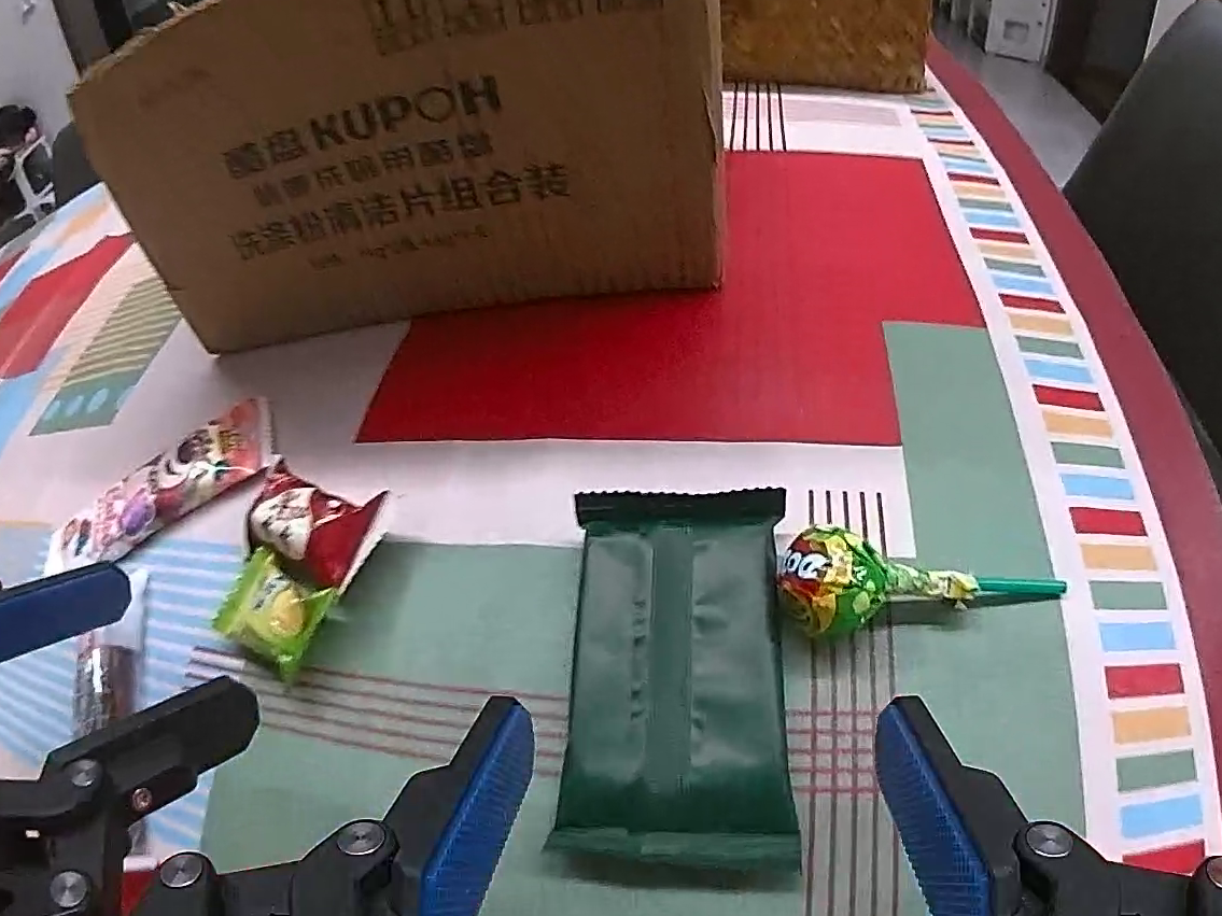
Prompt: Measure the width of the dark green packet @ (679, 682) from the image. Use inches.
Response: 1.9 inches

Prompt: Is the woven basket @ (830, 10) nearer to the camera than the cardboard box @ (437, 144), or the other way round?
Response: The cardboard box

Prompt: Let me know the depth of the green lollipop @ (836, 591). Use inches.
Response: 5.5 inches

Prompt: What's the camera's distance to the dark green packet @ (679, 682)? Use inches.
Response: 5.6 inches

